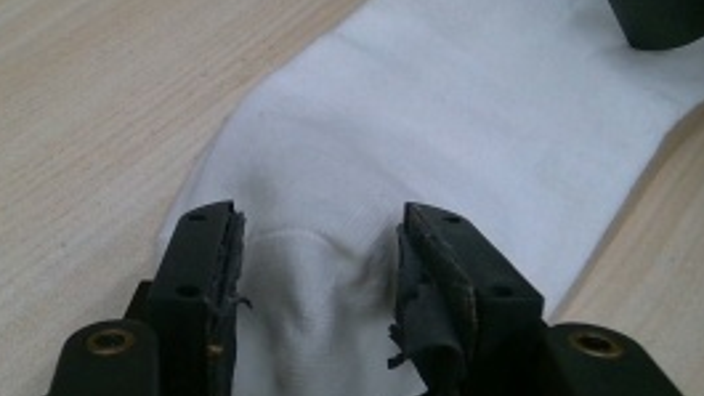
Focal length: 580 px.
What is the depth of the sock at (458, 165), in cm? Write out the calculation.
Physical size ≈ 8.3 cm
Endpoints: (324, 36), (575, 277)
Size in the image = √((575 - 324)² + (277 - 36)²) = 348 px
Distance = focal length × physical size / size in the image = 580 × 8.3 / 348 = 13.8 cm
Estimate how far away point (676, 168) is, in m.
0.150
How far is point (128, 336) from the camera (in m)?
0.067
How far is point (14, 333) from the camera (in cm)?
11.4
